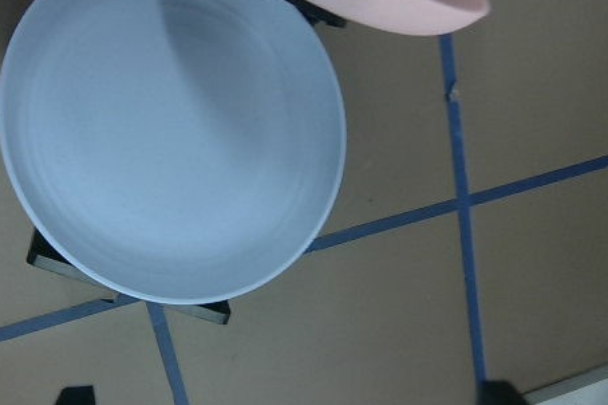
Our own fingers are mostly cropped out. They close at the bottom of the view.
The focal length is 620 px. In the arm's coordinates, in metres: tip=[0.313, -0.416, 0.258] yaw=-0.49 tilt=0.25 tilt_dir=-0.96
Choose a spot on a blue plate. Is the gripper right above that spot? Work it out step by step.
Blue plate: at (172, 141)
Spot straight below the gripper: (171, 190)
Offset right in the image ≈ 0.001 m
Offset up in the image ≈ 0.029 m
Image right, in the arm's axes = (cos(yaw), sin(yaw)) = (cos(-0.49), sin(-0.49)) = (0.882, -0.471)
Image up, in the arm's axes = (-sin(yaw), cos(yaw)) = (0.471, 0.882)
Move = offset right × image right + offset up × image up = 0.001 × (0.882, -0.471) + 0.029 × (0.471, 0.882) = (0.015, 0.025) m
New position = tip + move = (0.313, -0.416) + (0.015, 0.025) = (0.328, -0.391) m
Length of the move = √(0.015² + 0.025²) = 0.029 m
Lined up (within 0.02 m)? 0.029 ≥ 0.02, so no
